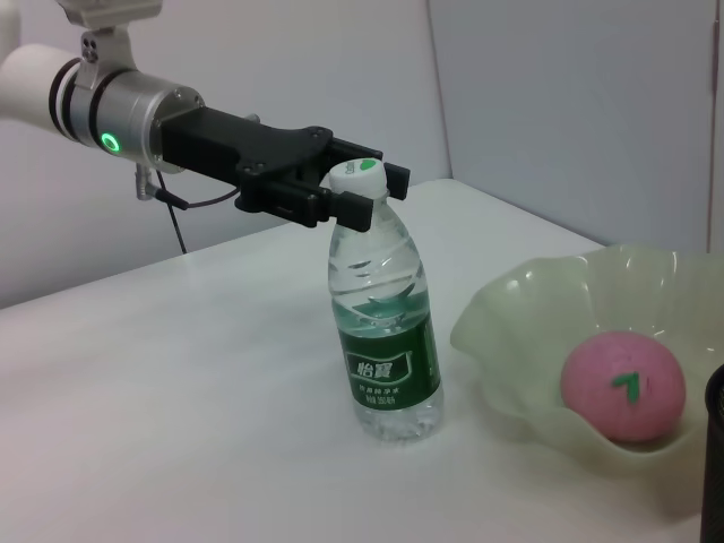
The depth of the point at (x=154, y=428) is 49.9 centimetres.
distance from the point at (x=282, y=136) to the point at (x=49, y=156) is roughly 45.8 centimetres
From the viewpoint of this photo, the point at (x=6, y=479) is 47.4 centimetres away.
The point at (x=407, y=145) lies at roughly 88.0 centimetres from the camera.
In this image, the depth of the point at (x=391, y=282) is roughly 39.5 centimetres.
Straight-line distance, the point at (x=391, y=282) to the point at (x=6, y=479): 30.6 centimetres.
